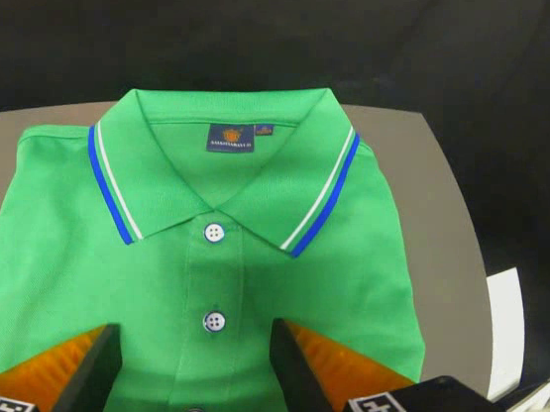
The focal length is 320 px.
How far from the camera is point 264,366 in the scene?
12.6 centimetres

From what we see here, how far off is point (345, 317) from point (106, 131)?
17.4 cm

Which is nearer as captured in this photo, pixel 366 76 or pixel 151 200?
pixel 151 200

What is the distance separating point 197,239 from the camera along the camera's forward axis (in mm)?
148

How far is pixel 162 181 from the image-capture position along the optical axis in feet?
0.520

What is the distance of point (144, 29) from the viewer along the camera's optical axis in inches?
18.24

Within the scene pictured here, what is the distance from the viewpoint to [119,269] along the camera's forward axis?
135mm

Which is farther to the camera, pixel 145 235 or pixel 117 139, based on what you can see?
pixel 117 139

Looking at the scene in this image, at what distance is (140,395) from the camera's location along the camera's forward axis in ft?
0.348

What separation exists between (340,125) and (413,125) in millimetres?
104

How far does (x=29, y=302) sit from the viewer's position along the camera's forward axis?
0.114 metres

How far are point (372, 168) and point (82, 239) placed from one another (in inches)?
6.68

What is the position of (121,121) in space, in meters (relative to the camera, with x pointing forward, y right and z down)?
(0.173, -0.090, -0.059)

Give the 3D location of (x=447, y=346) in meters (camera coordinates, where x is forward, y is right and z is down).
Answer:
(0.172, 0.120, 0.102)

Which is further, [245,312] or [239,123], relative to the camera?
[239,123]

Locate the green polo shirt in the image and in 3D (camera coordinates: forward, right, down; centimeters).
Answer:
(199, 282), at (13.8, -3.3, 4.0)

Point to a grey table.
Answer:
(452, 231)

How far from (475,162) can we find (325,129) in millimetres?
950

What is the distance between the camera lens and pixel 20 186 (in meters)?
0.144
